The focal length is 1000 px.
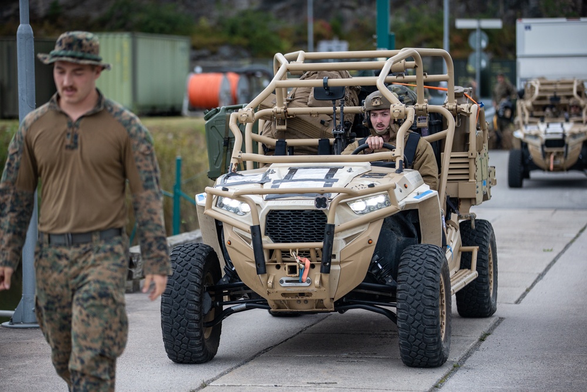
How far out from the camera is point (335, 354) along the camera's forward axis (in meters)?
7.25

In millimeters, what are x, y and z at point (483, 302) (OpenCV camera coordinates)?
(1593, 891, 8406)

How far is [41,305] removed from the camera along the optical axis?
4738 mm

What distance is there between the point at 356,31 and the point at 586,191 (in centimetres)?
4174

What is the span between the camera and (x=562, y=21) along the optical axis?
76.1 ft

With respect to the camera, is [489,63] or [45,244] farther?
[489,63]

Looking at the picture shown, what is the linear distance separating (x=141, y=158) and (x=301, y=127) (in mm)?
3882

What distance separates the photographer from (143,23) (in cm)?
5741

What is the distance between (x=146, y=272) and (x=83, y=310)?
0.34 meters

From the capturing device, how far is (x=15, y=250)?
4742 millimetres

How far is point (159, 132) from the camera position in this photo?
25328 millimetres

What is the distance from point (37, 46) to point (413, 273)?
5447mm

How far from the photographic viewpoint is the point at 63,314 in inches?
185

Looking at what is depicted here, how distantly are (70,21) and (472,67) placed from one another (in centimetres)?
3221

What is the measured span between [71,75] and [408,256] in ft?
9.49

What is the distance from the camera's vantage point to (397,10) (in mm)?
59031

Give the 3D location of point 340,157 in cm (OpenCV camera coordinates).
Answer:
(34, -28, 720)

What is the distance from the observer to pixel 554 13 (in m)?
27.9

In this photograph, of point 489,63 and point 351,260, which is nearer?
point 351,260

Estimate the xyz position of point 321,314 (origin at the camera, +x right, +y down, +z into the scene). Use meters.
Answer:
(0.25, 1.06, 8.92)

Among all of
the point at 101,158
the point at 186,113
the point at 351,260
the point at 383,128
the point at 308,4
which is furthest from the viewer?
the point at 308,4

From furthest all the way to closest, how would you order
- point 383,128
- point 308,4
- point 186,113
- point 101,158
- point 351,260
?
point 308,4
point 186,113
point 383,128
point 351,260
point 101,158

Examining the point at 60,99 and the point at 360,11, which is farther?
the point at 360,11
